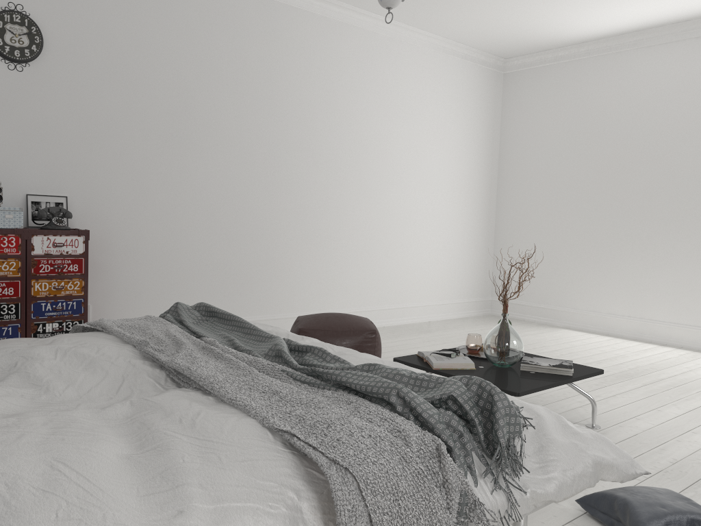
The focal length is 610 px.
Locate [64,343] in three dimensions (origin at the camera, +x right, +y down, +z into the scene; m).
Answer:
(-1.05, 0.29, 2.22)

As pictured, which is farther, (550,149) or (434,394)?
(550,149)

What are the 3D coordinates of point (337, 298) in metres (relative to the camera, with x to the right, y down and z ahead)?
(-0.12, 0.34, 5.82)

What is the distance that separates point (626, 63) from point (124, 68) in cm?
478

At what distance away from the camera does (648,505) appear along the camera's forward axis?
2.09 m

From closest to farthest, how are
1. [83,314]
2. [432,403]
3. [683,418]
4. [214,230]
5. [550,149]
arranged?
1. [432,403]
2. [683,418]
3. [83,314]
4. [214,230]
5. [550,149]

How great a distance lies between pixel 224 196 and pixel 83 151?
113 cm

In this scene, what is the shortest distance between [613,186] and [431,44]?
7.82 ft

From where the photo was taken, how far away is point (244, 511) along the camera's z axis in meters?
1.16

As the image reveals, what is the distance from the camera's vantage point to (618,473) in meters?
1.78

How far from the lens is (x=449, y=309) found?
22.7 feet

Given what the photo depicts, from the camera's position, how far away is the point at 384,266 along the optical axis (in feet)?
20.3

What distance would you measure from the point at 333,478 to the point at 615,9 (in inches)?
216

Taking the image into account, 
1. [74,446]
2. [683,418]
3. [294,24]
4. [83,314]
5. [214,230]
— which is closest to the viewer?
[74,446]

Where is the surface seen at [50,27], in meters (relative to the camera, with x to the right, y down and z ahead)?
(-1.99, -1.56, 4.02)

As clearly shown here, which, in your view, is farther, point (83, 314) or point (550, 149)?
point (550, 149)

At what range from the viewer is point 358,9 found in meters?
5.60

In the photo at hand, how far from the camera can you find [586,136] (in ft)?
21.2

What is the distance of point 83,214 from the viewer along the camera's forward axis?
4250mm

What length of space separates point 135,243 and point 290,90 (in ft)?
6.22

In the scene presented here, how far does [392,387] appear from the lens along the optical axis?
1.58m

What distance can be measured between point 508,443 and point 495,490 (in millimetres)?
162
